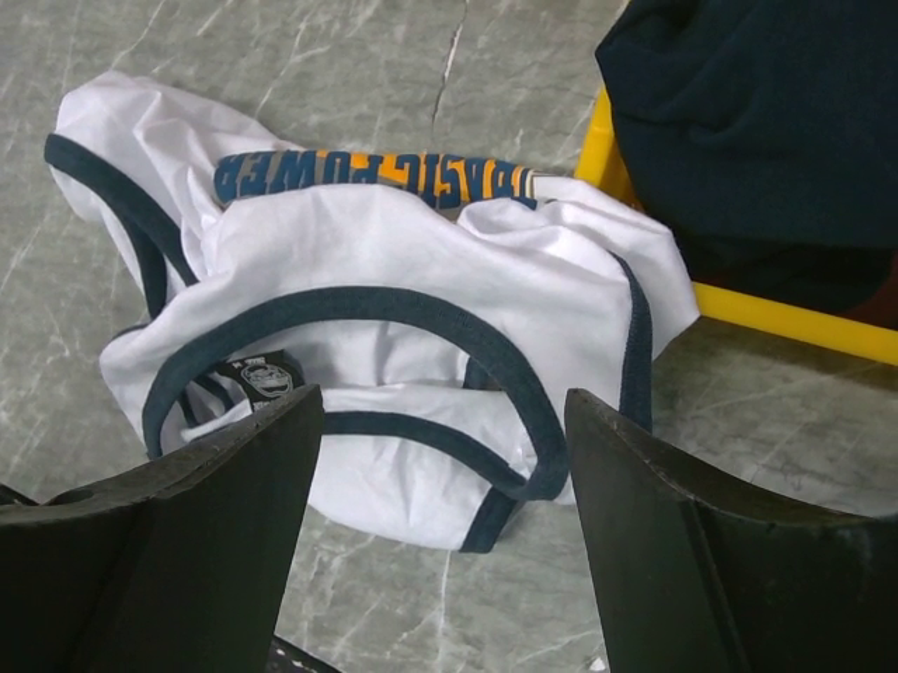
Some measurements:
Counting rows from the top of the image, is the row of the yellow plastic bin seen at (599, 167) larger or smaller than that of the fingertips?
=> smaller
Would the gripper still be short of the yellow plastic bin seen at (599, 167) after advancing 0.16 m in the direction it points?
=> no
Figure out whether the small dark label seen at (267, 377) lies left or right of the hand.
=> left
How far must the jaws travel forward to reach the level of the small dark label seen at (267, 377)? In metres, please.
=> roughly 0.080 m
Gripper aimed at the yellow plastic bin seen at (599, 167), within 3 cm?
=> no
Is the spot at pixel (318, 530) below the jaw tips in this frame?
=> yes
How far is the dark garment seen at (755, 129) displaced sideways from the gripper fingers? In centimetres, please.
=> right 10.5 cm
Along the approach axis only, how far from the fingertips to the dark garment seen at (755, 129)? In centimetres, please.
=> roughly 9.1 cm
